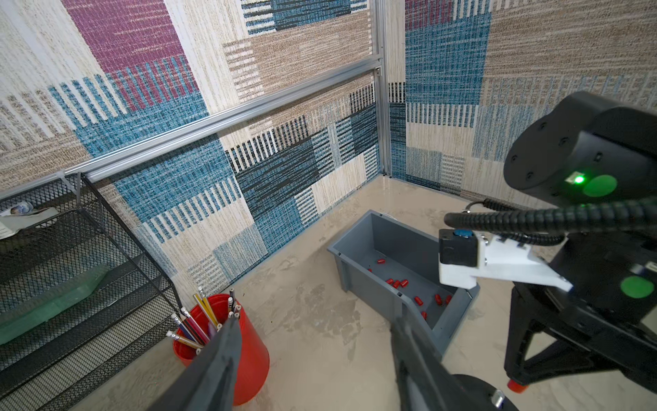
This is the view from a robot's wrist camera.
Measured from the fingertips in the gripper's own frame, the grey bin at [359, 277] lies 8.3 cm to the right, 25.4 cm down and 28.6 cm forward.
